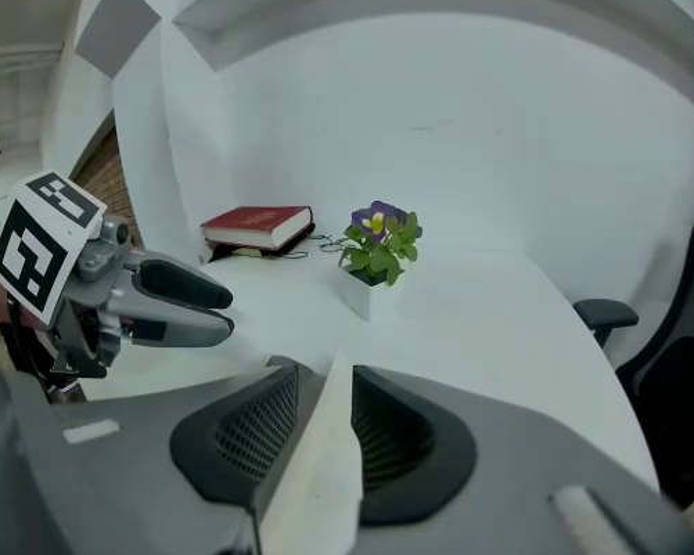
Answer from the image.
Measured from the camera, the spot at (461, 222) is 45.9 centimeters away.
Out of the spot at (254, 325) and the spot at (155, 295), closest to the camera is the spot at (155, 295).
Seen from the camera, the spot at (416, 110) lies further off than the spot at (395, 273) by about 11.6 centimeters.
From the lens, the spot at (313, 244) is about 55.2 centimeters away.
The Euclidean distance from the spot at (313, 244) to the spot at (254, 325) measures 31.5 centimeters.
The distance between the lens and the spot at (240, 287) is 38.1 centimeters.
